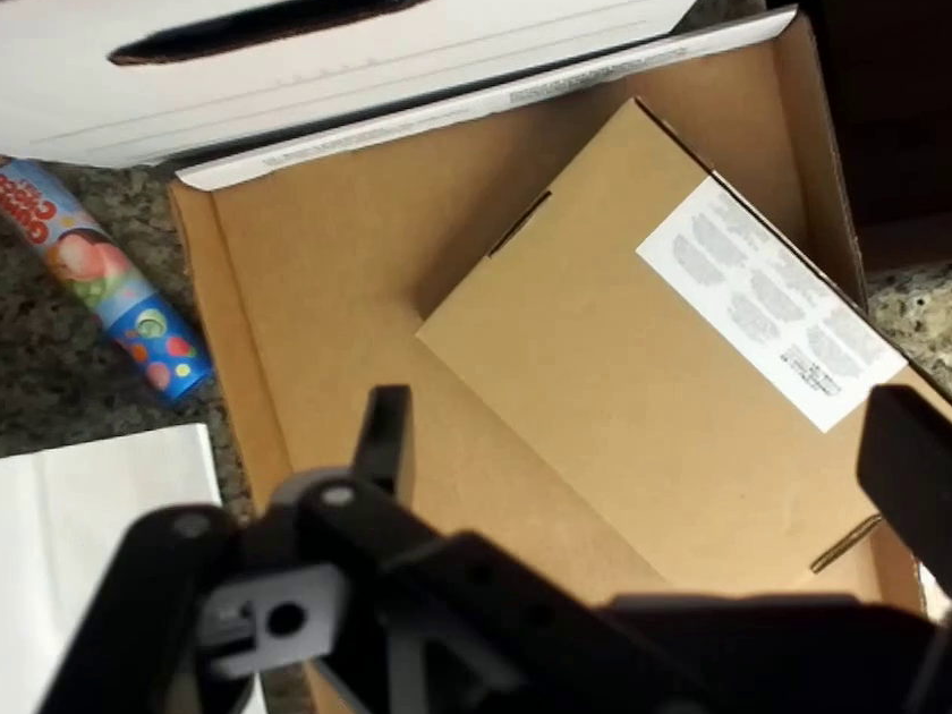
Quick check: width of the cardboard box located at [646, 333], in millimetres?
I'd put it at 162 mm.
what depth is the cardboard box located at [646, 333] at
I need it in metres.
Maybe 0.411 m.
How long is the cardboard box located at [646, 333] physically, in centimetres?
That's around 22.7 cm.
